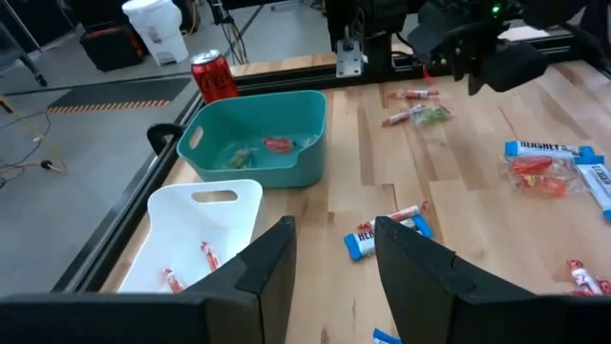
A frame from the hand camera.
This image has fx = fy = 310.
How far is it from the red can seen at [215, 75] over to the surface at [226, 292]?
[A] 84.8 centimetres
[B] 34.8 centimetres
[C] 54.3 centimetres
[C] 54.3 centimetres
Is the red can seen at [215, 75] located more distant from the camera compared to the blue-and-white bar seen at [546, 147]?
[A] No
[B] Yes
[B] Yes
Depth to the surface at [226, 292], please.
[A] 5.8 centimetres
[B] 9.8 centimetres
[A] 5.8 centimetres
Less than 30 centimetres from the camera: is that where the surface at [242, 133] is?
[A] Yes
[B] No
[B] No
